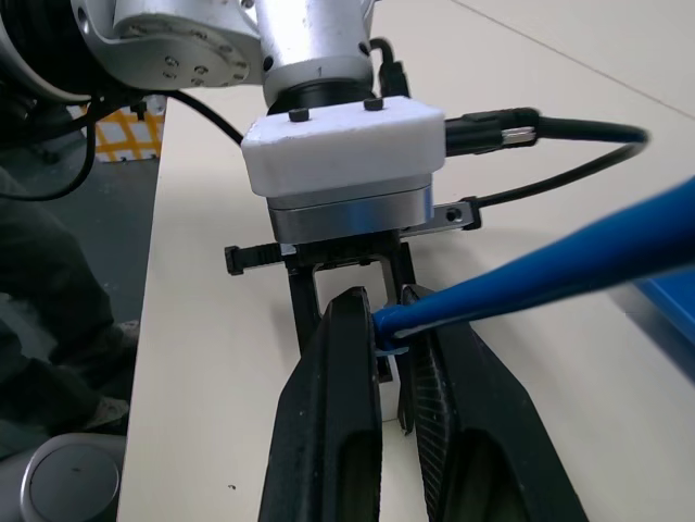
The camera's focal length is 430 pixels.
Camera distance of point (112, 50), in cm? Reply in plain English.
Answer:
Seen from the camera, point (112, 50) lies at a depth of 18 cm.
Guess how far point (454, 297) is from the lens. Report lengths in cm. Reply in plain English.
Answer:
Point (454, 297) sits 6 cm from the camera.
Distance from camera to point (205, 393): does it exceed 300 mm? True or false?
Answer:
False
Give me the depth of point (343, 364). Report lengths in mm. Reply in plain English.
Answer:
The distance between the lens and point (343, 364) is 69 mm.
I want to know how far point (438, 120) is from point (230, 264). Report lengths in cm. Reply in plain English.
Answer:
The actual distance between point (438, 120) and point (230, 264) is close to 11 cm.
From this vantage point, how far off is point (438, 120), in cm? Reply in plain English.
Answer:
From where the picture was taken, point (438, 120) is about 11 cm away.
